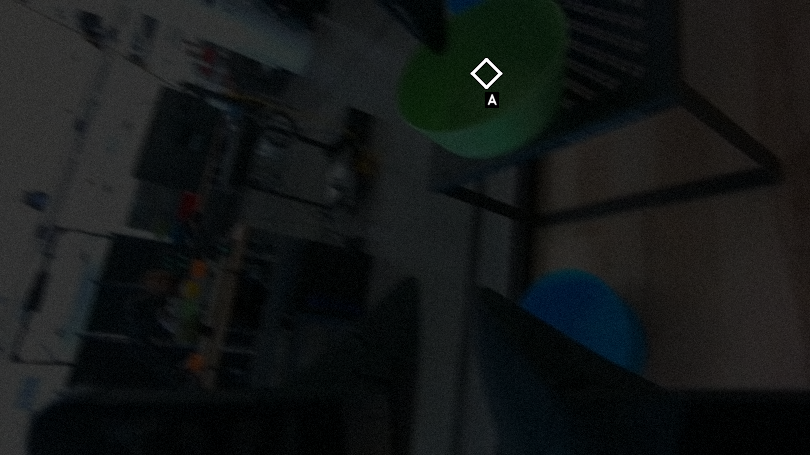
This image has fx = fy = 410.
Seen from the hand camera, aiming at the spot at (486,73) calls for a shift up.
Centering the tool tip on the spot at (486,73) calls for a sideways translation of 4.9 centimeters to the right.
